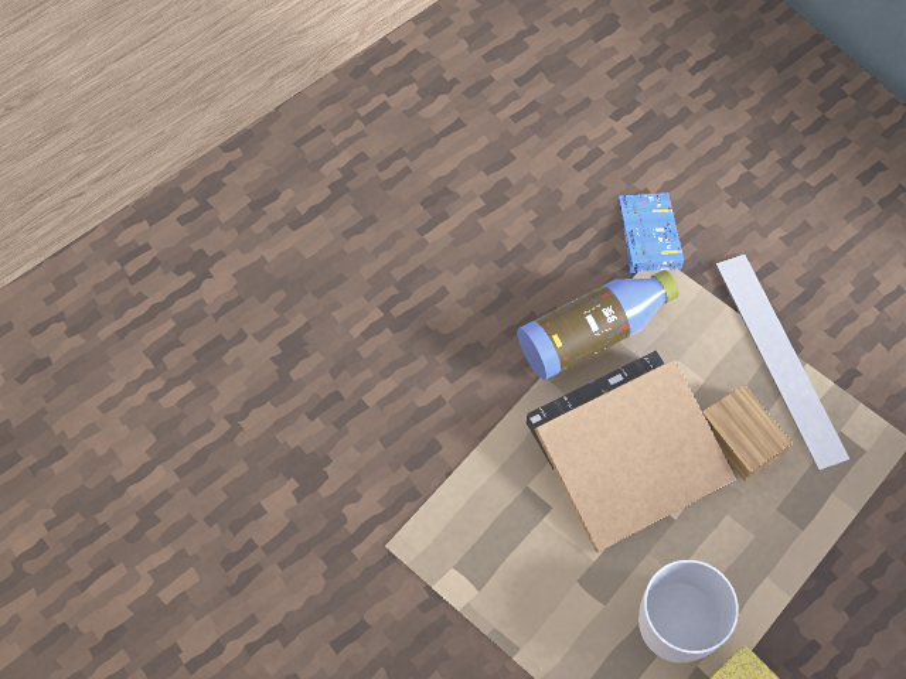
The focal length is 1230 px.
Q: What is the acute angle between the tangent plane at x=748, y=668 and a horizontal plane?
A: 0 deg
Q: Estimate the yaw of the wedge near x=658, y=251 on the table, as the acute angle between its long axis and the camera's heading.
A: 3 deg
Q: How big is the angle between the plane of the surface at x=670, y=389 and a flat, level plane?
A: 16 deg
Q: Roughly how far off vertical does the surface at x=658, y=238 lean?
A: 77 deg
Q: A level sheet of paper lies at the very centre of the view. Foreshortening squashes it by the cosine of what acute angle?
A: 24 deg
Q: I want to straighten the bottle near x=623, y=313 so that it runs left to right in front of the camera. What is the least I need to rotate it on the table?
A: 29 deg
